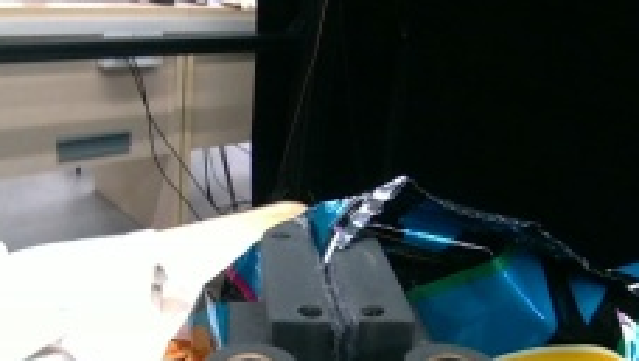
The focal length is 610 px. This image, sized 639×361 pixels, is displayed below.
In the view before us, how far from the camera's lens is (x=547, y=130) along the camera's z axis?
4.587ft

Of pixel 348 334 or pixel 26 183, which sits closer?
pixel 348 334

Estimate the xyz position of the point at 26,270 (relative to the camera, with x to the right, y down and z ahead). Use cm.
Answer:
(-21.0, 6.4, 41.2)

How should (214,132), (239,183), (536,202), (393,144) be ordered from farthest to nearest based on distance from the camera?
(239,183)
(214,132)
(393,144)
(536,202)

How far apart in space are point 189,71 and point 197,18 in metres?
0.173

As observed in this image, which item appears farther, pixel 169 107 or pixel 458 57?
pixel 169 107

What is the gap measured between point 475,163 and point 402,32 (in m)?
0.396

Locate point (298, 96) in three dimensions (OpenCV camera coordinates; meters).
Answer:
(-0.059, -0.215, 1.608)

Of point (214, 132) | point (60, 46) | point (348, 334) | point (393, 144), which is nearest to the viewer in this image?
point (348, 334)

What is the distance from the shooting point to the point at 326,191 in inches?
68.96

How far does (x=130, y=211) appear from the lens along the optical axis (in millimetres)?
2026

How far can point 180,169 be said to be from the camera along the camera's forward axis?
70.88 inches

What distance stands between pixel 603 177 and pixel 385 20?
655mm

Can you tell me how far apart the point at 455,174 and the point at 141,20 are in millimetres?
866

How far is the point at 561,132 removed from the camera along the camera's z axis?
1.379 metres

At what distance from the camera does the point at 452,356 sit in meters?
0.076

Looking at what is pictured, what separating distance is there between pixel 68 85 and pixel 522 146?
1.104 m

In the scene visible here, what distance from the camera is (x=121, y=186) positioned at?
2037 mm

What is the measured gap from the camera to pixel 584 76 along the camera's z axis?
4.350 ft

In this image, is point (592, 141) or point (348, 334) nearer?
point (348, 334)

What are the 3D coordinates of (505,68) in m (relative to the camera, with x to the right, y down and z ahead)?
(0.412, -0.247, 1.446)

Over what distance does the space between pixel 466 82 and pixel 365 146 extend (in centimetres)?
34.1

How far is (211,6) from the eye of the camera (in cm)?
174.5
